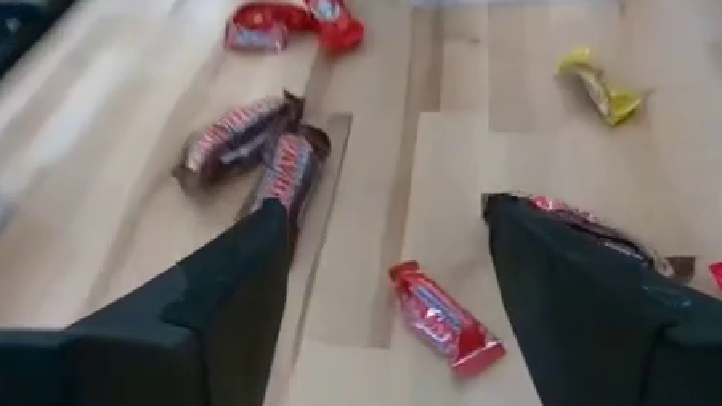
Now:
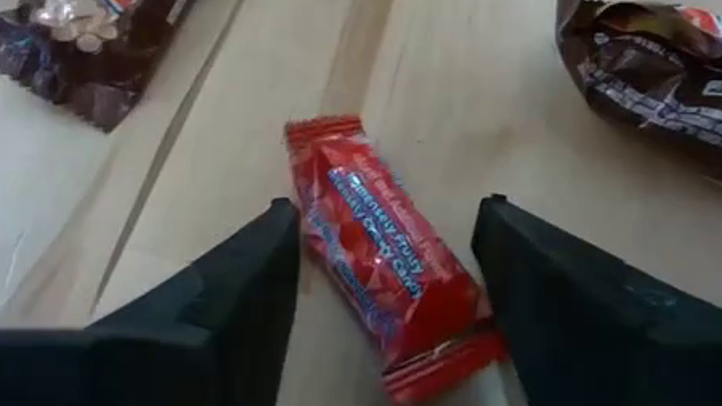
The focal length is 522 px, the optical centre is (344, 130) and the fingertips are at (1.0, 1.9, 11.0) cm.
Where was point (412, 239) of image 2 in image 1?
[453, 309]
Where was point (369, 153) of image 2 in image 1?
[425, 276]
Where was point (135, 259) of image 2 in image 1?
[313, 345]
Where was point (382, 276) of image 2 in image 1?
[443, 327]
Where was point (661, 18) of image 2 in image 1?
[523, 202]
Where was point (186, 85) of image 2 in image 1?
[312, 257]
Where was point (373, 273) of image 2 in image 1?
[438, 326]
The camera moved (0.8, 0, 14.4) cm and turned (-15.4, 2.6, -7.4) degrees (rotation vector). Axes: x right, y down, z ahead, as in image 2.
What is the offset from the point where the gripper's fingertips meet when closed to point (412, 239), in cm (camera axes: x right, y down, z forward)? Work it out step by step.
Match in image 1: (453, 309)
Lens distortion: small
Without the rotation = (453, 309) rotated by (15.4, -2.6, 7.4) degrees = (409, 172)
Shift in y = 172 − 239 = -67 px
Pixels from centre = 172 − 130 = 42 px
Depth = (focal length × move down − pixels from centre × move ahead) ÷ shift = (522 × 0 − 42 × 14.4) ÷ (-67) = (0 − 604.8) ÷ (-67) = -604.8 ÷ (-67) = 9.0 cm
Right of the camera = (x − centre x) × depth ÷ focal length = (412 − 344) × 9.0 ÷ 522 = 1.2 cm
Down from the camera = (y − centre y) × depth ÷ focal length = (239 − 130) × 9.0 ÷ 522 = 1.9 cm
Offset = (right, down, depth) − fingertips = (1.2, 1.9, 9.0) − (1.0, 1.9, 11.0) = (0.2, 0.0, -2.0) cm
Between the fingers? yes
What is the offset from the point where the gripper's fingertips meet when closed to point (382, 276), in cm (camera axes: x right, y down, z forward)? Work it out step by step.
Match in image 1: (443, 327)
Lens distortion: small
Without the rotation = (443, 327) rotated by (15.4, -2.6, 7.4) degrees = (398, 186)
Shift in y = 186 − 276 = -90 px
Pixels from centre = 186 − 130 = 56 px
Depth = (focal length × move down − pixels from centre × move ahead) ÷ shift = (522 × 0 − 56 × 14.4) ÷ (-90) = (0 − 806.4) ÷ (-90) = -806.4 ÷ (-90) = 9.0 cm
Right of the camera = (x − centre x) × depth ÷ focal length = (382 − 344) × 9.0 ÷ 522 = 0.7 cm
Down from the camera = (y − centre y) × depth ÷ focal length = (276 − 130) × 9.0 ÷ 522 = 2.5 cm
Offset = (right, down, depth) − fingertips = (0.7, 2.5, 9.0) − (1.0, 1.9, 11.0) = (-0.3, 0.6, -2.0) cm
Between the fingers? yes
